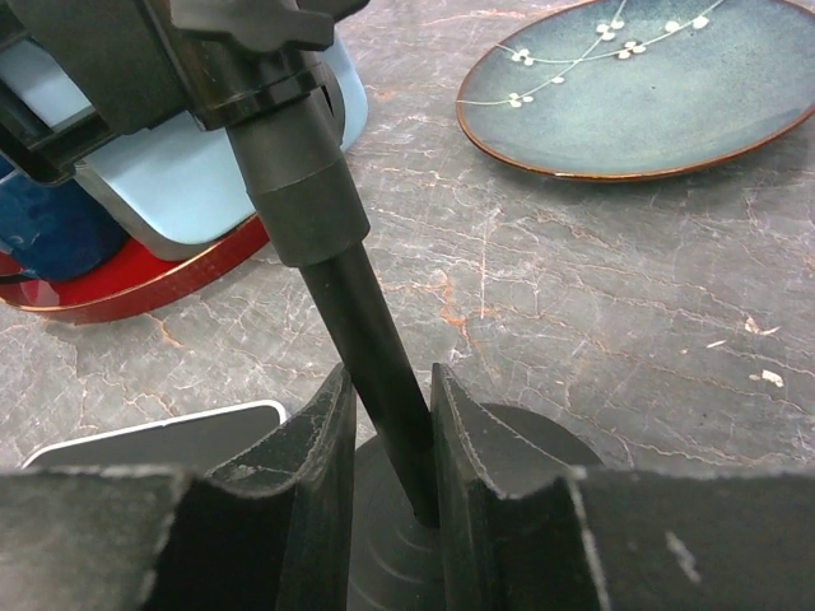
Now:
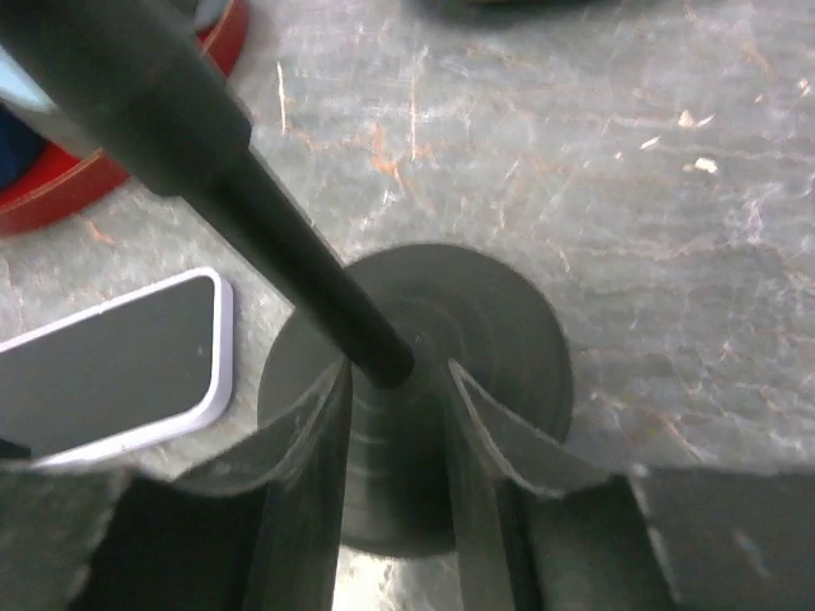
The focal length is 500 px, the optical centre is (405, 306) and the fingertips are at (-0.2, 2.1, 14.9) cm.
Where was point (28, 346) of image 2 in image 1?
[88, 447]
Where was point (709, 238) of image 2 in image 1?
[779, 458]
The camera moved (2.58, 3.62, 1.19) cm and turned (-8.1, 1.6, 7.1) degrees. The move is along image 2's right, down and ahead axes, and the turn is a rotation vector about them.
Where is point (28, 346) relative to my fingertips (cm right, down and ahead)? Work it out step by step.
In image 1: (88, 447)
Lens distortion: small
Corrected for the turn = (88, 447) rotated by (8.1, -1.6, -7.1) degrees = (95, 413)
Shift in x = 95 - 28 = 67 px
Pixels from centre = 95 - 405 = -310 px
Depth = (focal length × move right - pixels from centre × move ahead) / shift = (500 × 2.58 - (-310) × 1.19) / 67 = (1290 - (-368.9)) / 67 = 1658.9 / 67 = 24.8 cm
Right of the camera ≈ -19.0 cm
Down from the camera ≈ 2.0 cm
Offset = (right, down, depth) - fingertips = (-19.0, 2.0, 24.8) - (-0.2, 2.1, 14.9) = (-18.8, -0.1, 9.9) cm
Would the fingertips close on that exact spot? no
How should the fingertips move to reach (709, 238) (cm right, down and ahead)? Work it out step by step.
In image 1: (779, 458)
Lens distortion: small
Corrected for the turn = (779, 458) rotated by (8.1, -1.6, -7.1) degrees = (759, 338)
Shift in y = 338 - 238 = 100 px
Pixels from centre = 338 - 306 = 32 px
Depth = (focal length × move down - pixels from centre × move ahead) / shift = (500 × 3.62 - 32 × 1.19) / 100 = (1810 - 38.08) / 100 = 1771.92 / 100 = 17.7 cm
Right of the camera = (x - centre x) × depth / focal length = (709 - 405) × 17.7 / 500 = 10.8 cm
Down from the camera = (y - centre y) × depth / focal length = (238 - 306) × 17.7 / 500 = -2.4 cm
Offset = (right, down, depth) - fingertips = (10.8, -2.4, 17.7) - (-0.2, 2.1, 14.9) = (11.0, -4.5, 2.8) cm
Would the fingertips close on that exact spot? no
